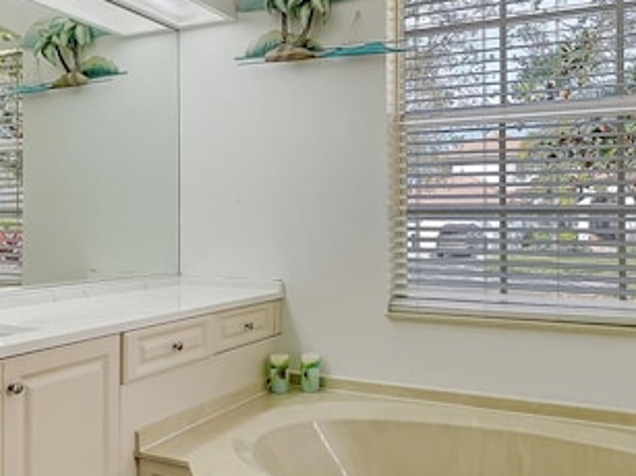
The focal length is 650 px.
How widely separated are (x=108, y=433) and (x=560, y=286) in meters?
1.56

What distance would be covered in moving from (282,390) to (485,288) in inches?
34.3

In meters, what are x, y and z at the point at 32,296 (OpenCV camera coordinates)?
(-1.01, 0.21, 2.30)

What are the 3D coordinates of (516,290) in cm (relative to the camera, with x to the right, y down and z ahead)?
(72, 19, 236)

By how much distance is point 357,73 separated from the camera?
2532mm

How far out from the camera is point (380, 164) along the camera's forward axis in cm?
250

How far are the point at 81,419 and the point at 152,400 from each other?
0.29 meters

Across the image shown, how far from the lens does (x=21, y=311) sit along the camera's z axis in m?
2.19

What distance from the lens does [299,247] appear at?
2655 millimetres

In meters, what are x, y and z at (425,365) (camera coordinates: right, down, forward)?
(0.40, 0.48, 2.46)

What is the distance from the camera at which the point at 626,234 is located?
2199mm

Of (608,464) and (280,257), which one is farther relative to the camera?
(280,257)

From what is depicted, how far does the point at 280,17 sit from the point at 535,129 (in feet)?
3.69

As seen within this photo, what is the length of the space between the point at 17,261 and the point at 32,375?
804 mm

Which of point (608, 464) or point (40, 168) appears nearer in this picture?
point (608, 464)

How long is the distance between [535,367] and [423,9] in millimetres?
1399

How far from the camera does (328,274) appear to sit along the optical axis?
8.56 ft

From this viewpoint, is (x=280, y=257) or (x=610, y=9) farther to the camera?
(x=280, y=257)

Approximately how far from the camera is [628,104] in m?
2.16

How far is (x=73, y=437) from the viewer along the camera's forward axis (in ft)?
5.71

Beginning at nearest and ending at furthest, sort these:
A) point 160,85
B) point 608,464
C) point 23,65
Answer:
1. point 608,464
2. point 23,65
3. point 160,85

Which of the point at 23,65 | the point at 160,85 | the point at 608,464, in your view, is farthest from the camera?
the point at 160,85

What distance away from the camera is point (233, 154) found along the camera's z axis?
2798mm
